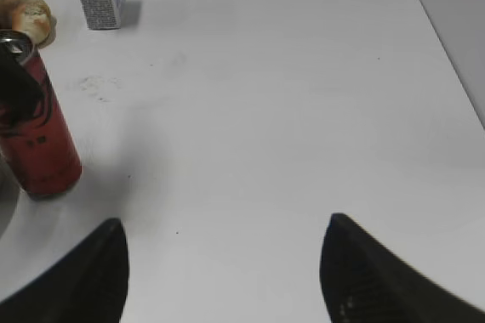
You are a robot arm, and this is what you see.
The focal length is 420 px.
From the fingertips, the distance to the cola comes to 26.8 centimetres.
